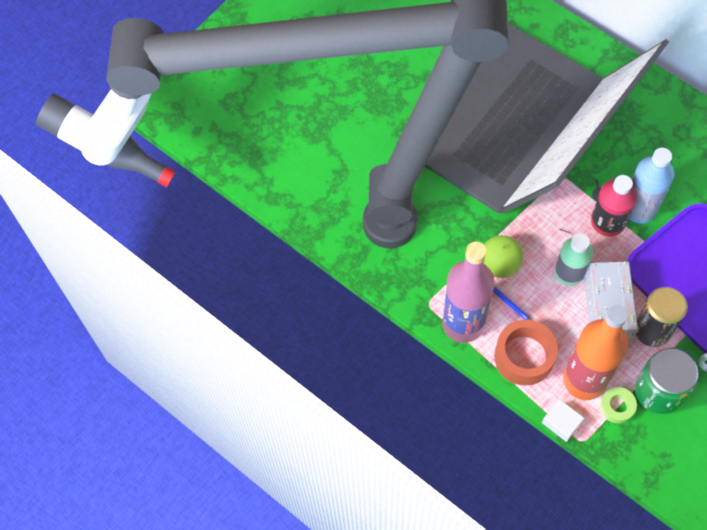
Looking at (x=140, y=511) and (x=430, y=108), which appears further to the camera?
(x=140, y=511)

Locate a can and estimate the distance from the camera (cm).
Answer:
(660, 316), 192.3 cm

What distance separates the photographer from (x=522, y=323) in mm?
2002

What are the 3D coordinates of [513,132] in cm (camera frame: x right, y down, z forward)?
(30.4, -25.2, 220.1)

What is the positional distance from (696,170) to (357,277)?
0.669m

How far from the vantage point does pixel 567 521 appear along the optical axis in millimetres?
2778

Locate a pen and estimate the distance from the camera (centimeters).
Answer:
(511, 304), 205.9 centimeters

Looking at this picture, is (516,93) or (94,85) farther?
(94,85)

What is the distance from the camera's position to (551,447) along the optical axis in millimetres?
2853

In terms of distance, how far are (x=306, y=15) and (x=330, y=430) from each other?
0.948 metres

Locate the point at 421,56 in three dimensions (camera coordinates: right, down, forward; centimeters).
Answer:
(13.5, -41.2, 229.2)

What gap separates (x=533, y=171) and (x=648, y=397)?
1.537ft

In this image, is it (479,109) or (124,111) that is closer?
(124,111)

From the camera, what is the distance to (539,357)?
6.651ft

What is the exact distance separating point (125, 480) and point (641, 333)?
1.406 metres

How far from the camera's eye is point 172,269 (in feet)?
10.082

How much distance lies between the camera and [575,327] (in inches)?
80.66

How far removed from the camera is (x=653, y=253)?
82.71 inches

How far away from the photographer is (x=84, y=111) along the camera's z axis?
187.8 cm
